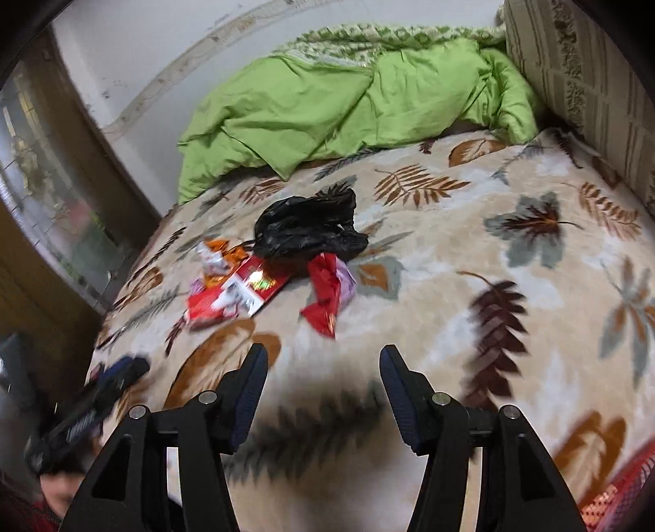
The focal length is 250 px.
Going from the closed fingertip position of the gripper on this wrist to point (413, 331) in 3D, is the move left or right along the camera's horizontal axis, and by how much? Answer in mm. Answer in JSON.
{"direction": "right", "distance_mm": 80}

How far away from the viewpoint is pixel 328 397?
0.200 meters

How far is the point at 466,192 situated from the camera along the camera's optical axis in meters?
0.308

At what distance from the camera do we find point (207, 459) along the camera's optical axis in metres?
0.050

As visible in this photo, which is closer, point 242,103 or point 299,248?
point 299,248

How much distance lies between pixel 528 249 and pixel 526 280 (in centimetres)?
4.9

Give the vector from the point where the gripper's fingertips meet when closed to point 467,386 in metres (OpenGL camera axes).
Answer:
(0.111, -0.045, -0.031)

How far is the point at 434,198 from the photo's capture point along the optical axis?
12.84 inches

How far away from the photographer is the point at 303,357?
23.8 centimetres

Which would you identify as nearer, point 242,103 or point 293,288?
point 293,288

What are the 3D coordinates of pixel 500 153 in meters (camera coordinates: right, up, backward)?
(0.338, 0.246, -0.345)

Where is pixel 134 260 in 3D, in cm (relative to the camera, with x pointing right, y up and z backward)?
(-85.6, 9.9, -90.3)

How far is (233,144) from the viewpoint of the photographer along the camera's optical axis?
0.533 meters

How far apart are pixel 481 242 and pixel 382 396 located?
0.202m

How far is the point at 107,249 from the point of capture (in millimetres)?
774

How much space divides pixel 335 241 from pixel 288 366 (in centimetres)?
14.0

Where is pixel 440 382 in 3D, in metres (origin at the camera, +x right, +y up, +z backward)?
(0.093, -0.079, -0.173)

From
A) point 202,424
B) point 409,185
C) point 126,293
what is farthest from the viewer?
point 126,293

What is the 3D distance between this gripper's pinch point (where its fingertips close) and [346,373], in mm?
94

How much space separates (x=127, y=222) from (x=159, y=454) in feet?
4.015

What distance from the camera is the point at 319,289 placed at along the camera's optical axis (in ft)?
0.869

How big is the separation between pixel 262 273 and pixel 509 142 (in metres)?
0.553

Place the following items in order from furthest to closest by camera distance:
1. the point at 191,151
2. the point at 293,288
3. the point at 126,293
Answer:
the point at 191,151, the point at 126,293, the point at 293,288

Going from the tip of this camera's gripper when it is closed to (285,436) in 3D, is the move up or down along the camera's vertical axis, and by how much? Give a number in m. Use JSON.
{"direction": "down", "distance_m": 0.097}

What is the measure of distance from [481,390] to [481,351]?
0.034 m

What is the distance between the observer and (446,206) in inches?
12.05

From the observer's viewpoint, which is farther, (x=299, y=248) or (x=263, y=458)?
(x=299, y=248)
